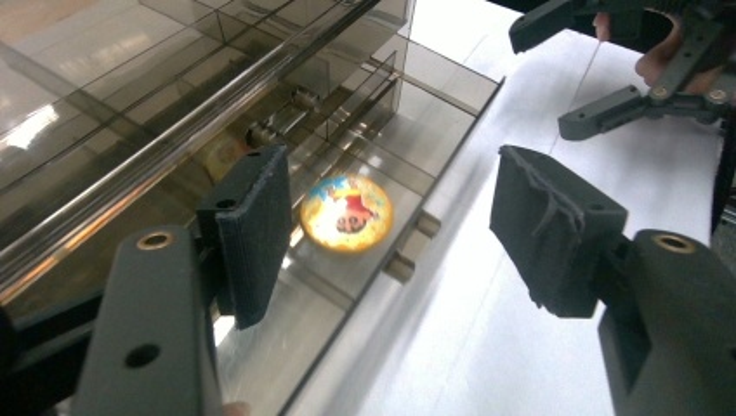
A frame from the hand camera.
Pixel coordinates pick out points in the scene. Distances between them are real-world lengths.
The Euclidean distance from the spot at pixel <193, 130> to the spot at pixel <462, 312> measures 15.3 centimetres.
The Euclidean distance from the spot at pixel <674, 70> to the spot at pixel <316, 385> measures 24.0 centimetres.
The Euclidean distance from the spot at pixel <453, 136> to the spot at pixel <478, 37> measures 13.5 centimetres.
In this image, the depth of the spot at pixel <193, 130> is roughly 12.1 centimetres.
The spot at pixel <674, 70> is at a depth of 19.4 centimetres.
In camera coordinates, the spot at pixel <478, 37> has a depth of 34.4 centimetres.
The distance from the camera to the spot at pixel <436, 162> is 25.5 centimetres.
